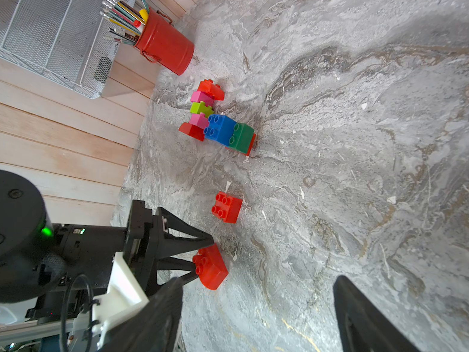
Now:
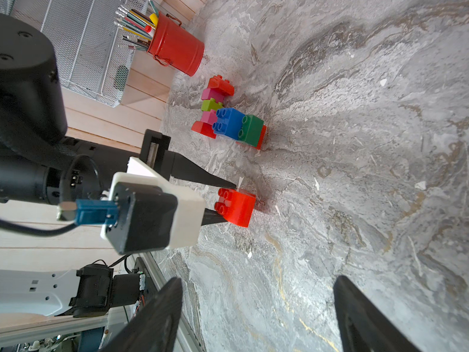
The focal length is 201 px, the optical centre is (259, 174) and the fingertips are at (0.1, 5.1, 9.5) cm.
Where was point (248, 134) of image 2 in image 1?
[239, 141]
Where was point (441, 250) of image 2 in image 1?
[406, 256]
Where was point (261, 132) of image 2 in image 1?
[251, 140]
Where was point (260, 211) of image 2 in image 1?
[247, 215]
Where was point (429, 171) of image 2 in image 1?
[398, 188]
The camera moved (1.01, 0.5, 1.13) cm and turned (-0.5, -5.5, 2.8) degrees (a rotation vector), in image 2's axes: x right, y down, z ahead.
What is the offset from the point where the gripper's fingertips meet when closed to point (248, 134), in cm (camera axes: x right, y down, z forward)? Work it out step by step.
Same point in image 1: (239, 141)
Lens distortion: small
With the camera's turn undone = (239, 141) rotated by (0.5, 5.5, -2.8) degrees = (257, 140)
Parallax in x = 257 − 248 = 9 px, too small to triangulate
Estimated depth ≈ 24.3 cm
Right of the camera ≈ -1.4 cm
Down from the camera ≈ -4.4 cm
Offset = (right, down, depth) − fingertips = (-1.4, -4.4, 24.3) − (0.1, 5.1, 9.5) = (-1.5, -9.5, 14.8) cm
Would the fingertips close on that exact spot? no
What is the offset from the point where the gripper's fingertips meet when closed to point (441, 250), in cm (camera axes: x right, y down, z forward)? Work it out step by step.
Same point in image 1: (406, 256)
Lens distortion: small
With the camera's turn undone = (406, 256) rotated by (0.5, 5.5, -2.8) degrees = (442, 252)
Parallax in y = 252 − 250 = 2 px, too small to triangulate
Estimated depth ≈ 12.5 cm
Right of the camera ≈ 11.4 cm
Down from the camera ≈ 4.5 cm
Offset = (right, down, depth) − fingertips = (11.4, 4.5, 12.5) − (0.1, 5.1, 9.5) = (11.3, -0.6, 3.0) cm
Would the fingertips close on that exact spot? no
